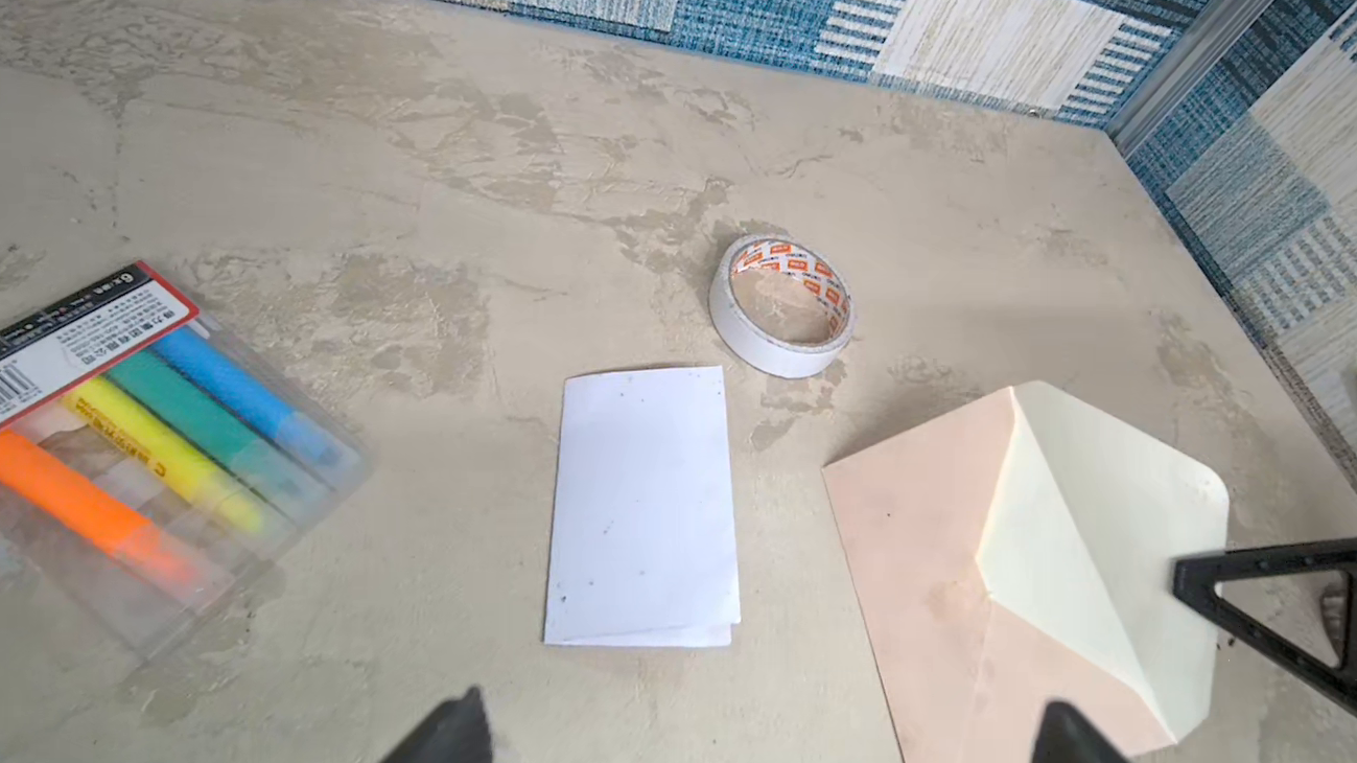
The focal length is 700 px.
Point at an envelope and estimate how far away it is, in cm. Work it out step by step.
Location: (1021, 516)
Edges: (867, 630), (1225, 529)
Span in the image = √((1225 − 867)² + (630 − 529)²) = 372 px
Real span ≈ 17.0 cm
Depth = focal length × real span ÷ span in the image = 700 × 17.0 ÷ 372 = 32.0 cm
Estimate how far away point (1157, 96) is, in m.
0.793
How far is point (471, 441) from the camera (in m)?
0.337
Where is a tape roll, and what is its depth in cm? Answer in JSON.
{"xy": [791, 360], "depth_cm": 41.5}
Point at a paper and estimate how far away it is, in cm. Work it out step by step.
Location: (645, 548)
Edges: (555, 506), (732, 506)
Span in the image = 732 − 555 = 177 px
Real span ≈ 8.4 cm
Depth = focal length × real span ÷ span in the image = 700 × 8.4 ÷ 177 = 33.2 cm
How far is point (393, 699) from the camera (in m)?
0.269
